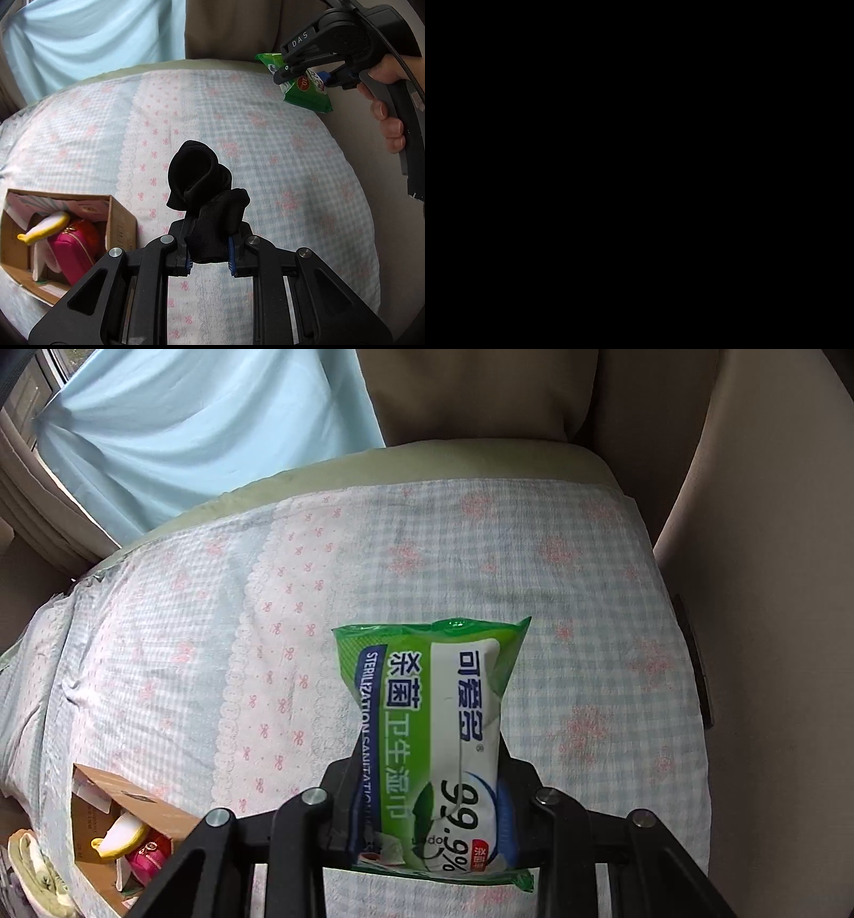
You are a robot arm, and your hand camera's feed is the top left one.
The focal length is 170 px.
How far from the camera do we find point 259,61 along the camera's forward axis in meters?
0.612

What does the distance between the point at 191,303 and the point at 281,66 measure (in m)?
0.361

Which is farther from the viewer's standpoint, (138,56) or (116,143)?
(138,56)

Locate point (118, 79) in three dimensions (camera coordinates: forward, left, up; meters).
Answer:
(0.481, 0.343, 0.333)

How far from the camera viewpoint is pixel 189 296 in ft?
0.682

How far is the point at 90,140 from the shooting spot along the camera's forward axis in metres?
0.345

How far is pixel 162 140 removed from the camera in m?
0.352

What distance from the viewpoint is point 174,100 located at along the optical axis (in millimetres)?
423

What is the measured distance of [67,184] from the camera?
0.925 feet

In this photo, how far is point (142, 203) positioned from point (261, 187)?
21.8 centimetres

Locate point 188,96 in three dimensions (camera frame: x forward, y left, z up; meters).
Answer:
(0.435, 0.066, 0.211)

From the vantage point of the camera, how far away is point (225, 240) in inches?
3.66

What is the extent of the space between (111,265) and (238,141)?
13.38 inches

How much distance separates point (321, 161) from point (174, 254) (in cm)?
39.2

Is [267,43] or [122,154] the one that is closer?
[122,154]

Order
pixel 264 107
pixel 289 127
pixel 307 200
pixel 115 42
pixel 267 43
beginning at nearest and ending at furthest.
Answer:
pixel 307 200 → pixel 289 127 → pixel 264 107 → pixel 267 43 → pixel 115 42

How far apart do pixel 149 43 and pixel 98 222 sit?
86.7 cm

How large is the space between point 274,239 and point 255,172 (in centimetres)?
13.2

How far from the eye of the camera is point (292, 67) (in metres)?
0.138

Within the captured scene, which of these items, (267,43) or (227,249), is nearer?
(227,249)

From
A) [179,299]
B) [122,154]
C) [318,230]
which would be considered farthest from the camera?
[122,154]

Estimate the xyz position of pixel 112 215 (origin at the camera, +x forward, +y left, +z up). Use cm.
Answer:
(17.6, 12.1, -5.3)

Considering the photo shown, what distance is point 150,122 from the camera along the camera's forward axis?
1.243 ft
